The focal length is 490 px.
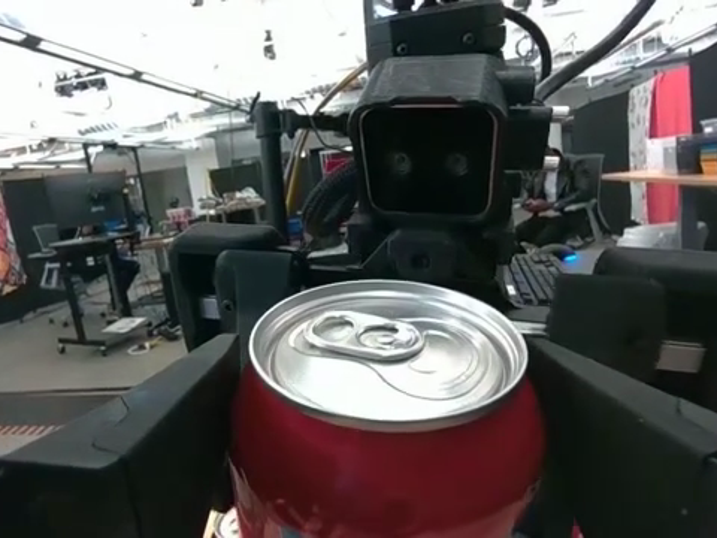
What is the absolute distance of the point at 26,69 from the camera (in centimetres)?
450.2

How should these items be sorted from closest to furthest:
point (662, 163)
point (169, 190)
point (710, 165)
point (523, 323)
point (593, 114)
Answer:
point (523, 323) < point (710, 165) < point (662, 163) < point (593, 114) < point (169, 190)

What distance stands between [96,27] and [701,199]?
445.6cm

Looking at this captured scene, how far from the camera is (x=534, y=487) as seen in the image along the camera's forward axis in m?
0.09

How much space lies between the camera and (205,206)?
213.69 inches

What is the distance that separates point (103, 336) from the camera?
3.98m

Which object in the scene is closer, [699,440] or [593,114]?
[699,440]

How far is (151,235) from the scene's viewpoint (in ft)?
14.97

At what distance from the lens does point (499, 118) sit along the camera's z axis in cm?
14.6

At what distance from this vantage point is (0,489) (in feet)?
0.13

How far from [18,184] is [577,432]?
6.02 meters

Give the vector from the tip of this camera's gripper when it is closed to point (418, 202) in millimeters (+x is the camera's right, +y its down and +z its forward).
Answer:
(15, -43, 60)

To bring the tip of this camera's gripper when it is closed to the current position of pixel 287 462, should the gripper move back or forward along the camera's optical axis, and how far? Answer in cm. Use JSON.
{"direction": "back", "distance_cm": 3.2}

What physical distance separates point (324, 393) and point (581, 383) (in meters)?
0.04

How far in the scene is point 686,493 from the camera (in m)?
0.06

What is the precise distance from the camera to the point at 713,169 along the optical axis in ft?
7.61

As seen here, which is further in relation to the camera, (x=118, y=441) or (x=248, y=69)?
(x=248, y=69)

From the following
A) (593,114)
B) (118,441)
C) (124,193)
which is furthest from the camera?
(593,114)

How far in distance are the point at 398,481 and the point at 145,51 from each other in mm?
4928

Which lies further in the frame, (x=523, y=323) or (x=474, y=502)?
(x=523, y=323)

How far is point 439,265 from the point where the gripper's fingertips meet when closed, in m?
0.07

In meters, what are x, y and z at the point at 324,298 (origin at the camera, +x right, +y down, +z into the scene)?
(-0.008, 0.007, 0.109)

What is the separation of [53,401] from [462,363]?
3.61m

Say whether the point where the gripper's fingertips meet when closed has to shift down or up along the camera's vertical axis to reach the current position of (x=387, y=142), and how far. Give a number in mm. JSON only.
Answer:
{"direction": "up", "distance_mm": 61}

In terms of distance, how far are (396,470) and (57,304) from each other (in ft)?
20.58

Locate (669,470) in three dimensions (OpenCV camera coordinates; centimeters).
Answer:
(4.2, 2.7, 6.6)

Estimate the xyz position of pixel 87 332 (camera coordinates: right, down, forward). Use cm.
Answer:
(-238.2, 55.7, 412.5)
